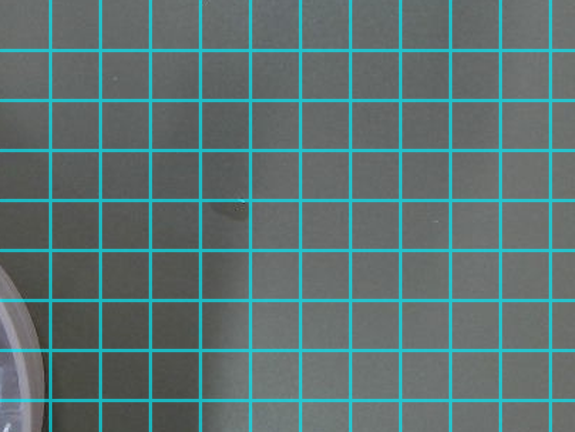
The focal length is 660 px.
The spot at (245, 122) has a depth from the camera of 35.6 cm.
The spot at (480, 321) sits 36.1 cm from the camera.
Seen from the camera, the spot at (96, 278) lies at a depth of 35.3 cm.
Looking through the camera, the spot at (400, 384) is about 36.0 cm away.
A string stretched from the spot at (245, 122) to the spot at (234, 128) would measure 0.7 cm.
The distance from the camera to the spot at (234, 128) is 35.6 cm.
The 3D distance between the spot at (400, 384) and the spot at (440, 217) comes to 9.2 cm.
